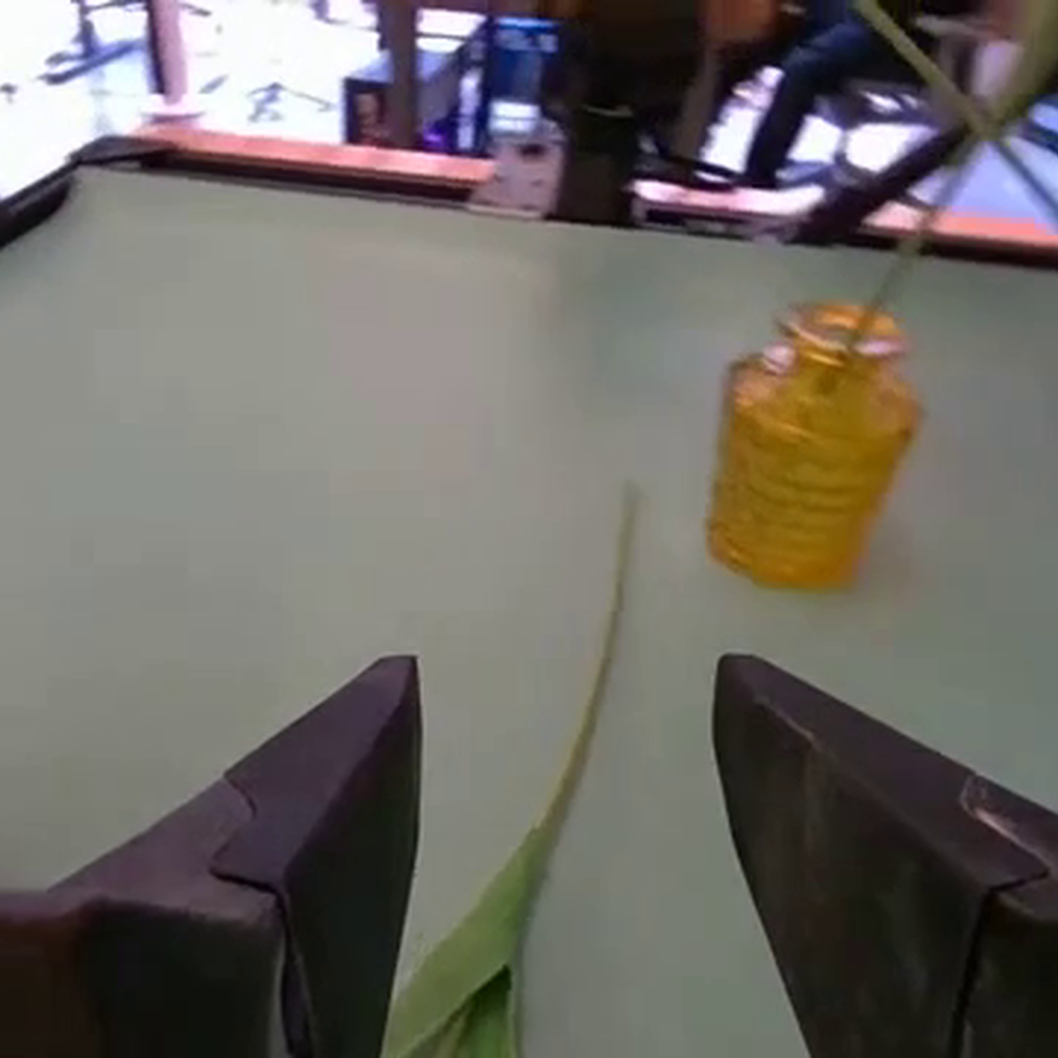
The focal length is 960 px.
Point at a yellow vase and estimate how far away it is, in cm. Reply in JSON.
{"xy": [806, 456], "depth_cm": 33.9}
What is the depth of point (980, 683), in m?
0.34
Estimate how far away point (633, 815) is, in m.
0.28
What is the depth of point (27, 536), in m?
0.37
